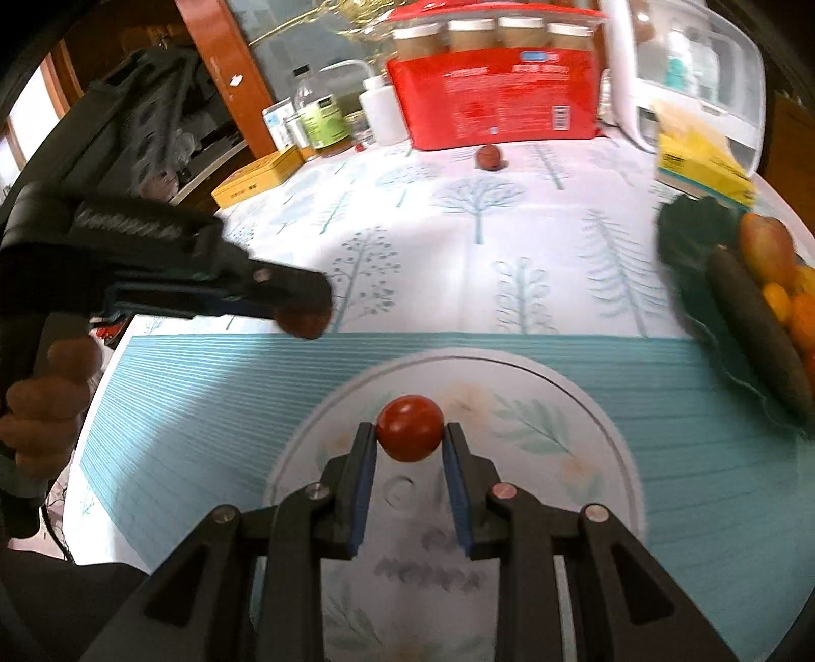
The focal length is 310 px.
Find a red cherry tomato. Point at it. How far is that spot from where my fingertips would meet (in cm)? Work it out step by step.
Where the fingertips would meet: pixel (411, 436), depth ~ 12.9 cm
Red cherry tomato: pixel (411, 428), depth ~ 11.1 cm
Ahead = object depth - fingertip depth = 11.1 - 12.9 = -1.8 cm
Right of the fingertips ~ 0.0 cm
Down from the fingertips ~ -0.8 cm
Total distance = sqrt(ahead**2 + right**2 + down**2) = sqrt((-1.8)**2 + 0.0**2 + (-0.8)**2) = 2.0 cm
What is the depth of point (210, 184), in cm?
114.2
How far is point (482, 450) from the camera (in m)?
0.146
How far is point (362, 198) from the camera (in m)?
0.333
